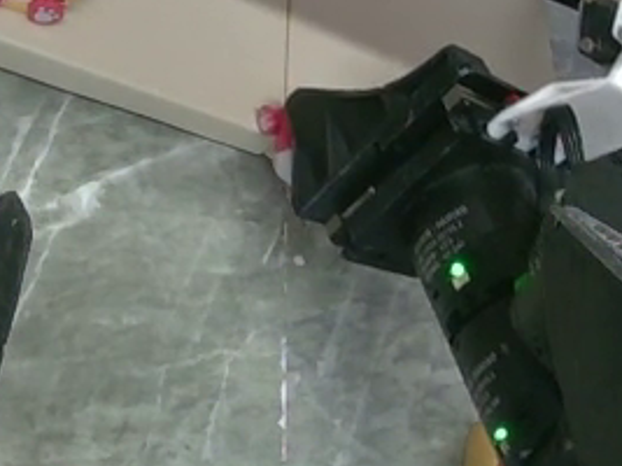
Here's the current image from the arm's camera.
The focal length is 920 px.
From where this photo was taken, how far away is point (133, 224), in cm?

About 44.1 cm from the camera.

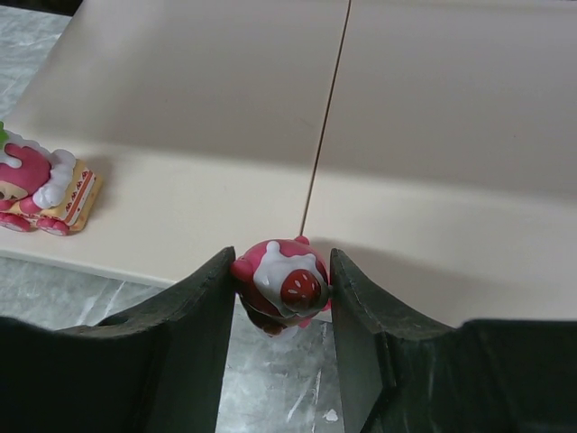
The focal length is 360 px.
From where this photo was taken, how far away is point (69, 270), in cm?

About 23.1 cm from the camera.

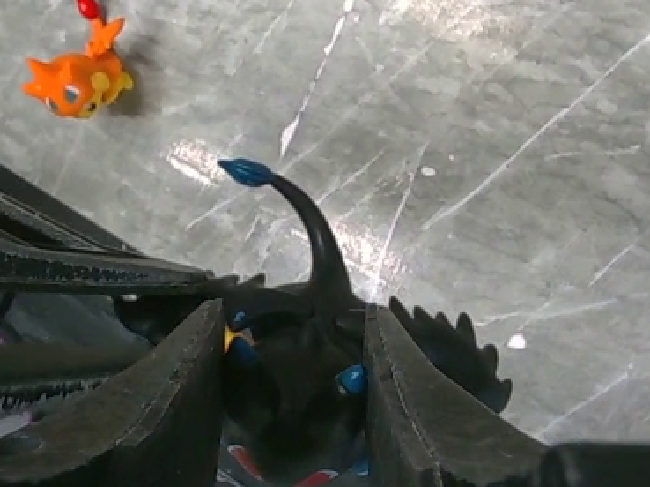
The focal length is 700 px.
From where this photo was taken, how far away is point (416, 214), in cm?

About 39.6 cm from the camera.

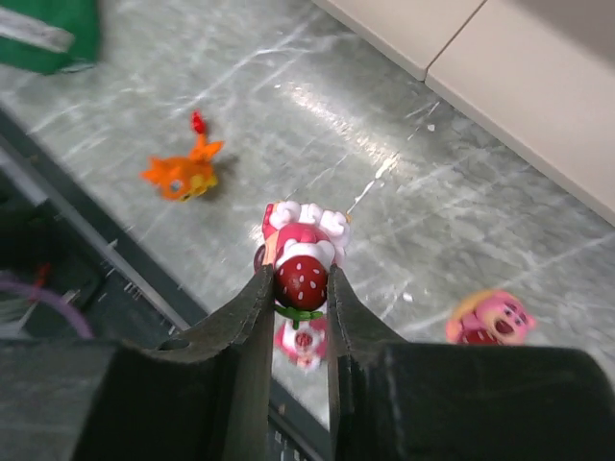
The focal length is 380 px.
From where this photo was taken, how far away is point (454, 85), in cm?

About 28.6 cm from the camera.

